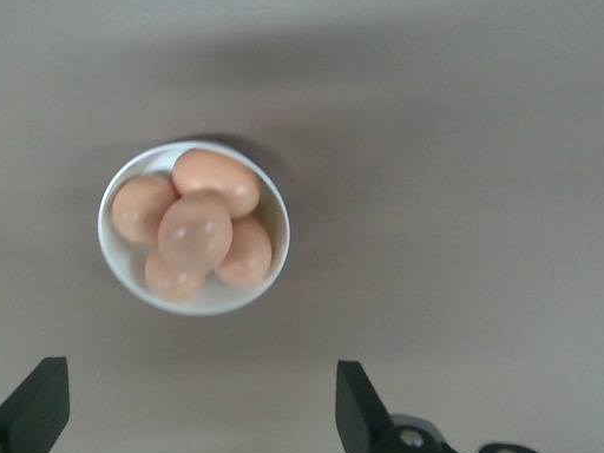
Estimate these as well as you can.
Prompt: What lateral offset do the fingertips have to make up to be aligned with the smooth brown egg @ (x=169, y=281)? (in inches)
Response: 1.2 inches to the left.

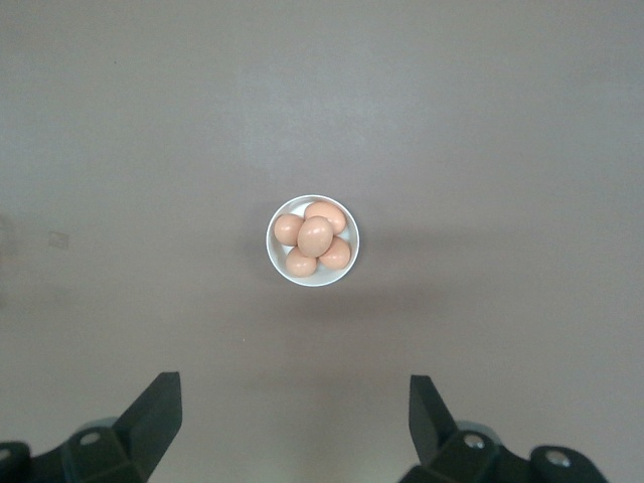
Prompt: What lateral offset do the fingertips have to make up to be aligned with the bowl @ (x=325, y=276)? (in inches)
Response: 0.6 inches to the right.

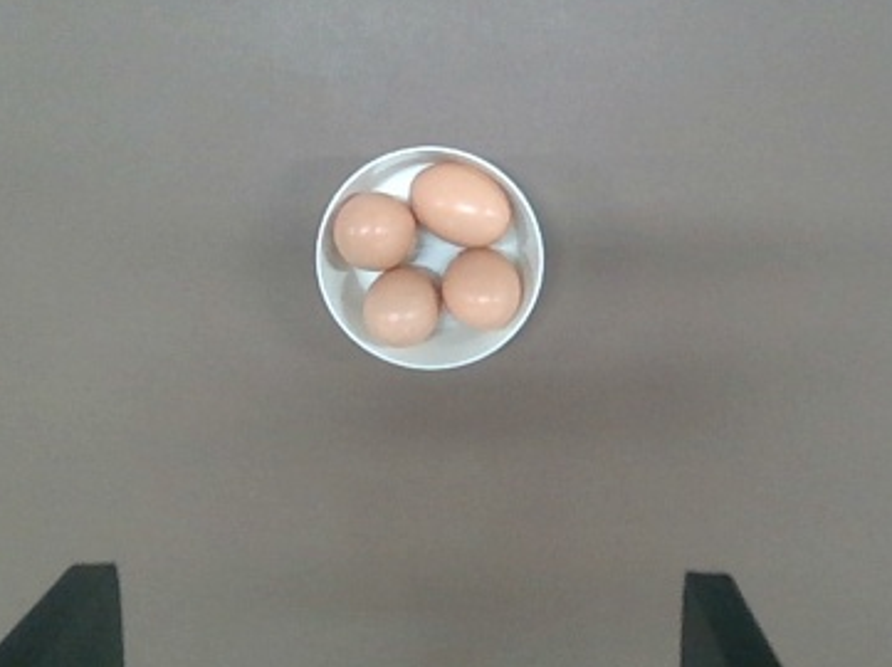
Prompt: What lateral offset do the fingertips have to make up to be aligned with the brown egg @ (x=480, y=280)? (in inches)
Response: 0.7 inches to the right.

